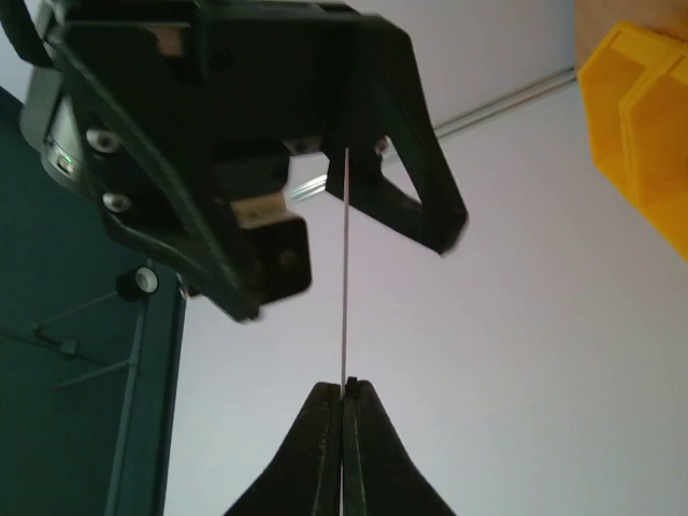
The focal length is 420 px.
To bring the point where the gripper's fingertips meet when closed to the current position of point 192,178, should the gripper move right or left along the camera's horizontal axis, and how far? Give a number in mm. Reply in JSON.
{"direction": "left", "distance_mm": 33}

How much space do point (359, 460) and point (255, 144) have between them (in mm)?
125

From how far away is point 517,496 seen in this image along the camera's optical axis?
54.1cm

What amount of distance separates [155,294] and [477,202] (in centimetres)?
199.5

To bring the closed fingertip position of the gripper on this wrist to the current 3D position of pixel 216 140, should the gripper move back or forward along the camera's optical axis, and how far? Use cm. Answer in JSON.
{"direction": "forward", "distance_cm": 5.3}

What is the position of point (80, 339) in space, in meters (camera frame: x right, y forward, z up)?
(-1.285, 2.057, -0.416)

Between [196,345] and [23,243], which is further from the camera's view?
[23,243]

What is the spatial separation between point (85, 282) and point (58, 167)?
2.299m

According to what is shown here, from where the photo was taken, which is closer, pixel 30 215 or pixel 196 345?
pixel 196 345

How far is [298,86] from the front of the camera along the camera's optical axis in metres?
0.147

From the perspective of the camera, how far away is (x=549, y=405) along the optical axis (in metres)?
0.573

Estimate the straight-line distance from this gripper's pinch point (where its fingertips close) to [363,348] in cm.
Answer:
66.2

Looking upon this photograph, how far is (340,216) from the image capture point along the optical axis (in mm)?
918

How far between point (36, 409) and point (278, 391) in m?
1.648

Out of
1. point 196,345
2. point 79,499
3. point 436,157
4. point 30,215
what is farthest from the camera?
point 30,215

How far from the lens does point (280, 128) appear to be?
15.7 centimetres

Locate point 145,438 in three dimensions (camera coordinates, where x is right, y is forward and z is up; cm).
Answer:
(-94.2, 201.5, -88.5)

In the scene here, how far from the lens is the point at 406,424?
64.7cm

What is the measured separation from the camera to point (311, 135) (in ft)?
0.549

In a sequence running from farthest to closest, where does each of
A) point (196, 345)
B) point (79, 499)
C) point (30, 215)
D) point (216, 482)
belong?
1. point (30, 215)
2. point (79, 499)
3. point (196, 345)
4. point (216, 482)

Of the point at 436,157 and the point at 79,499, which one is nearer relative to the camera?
the point at 436,157

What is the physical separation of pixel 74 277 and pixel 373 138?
240.4 cm

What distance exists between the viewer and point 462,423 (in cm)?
61.2

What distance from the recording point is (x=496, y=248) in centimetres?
72.1

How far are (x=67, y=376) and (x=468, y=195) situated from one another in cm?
204.8

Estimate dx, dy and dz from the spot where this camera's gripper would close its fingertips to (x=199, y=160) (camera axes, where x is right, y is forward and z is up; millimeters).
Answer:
(-33, 0, 55)

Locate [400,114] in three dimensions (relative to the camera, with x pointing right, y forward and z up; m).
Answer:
(0.018, 0.130, 0.043)
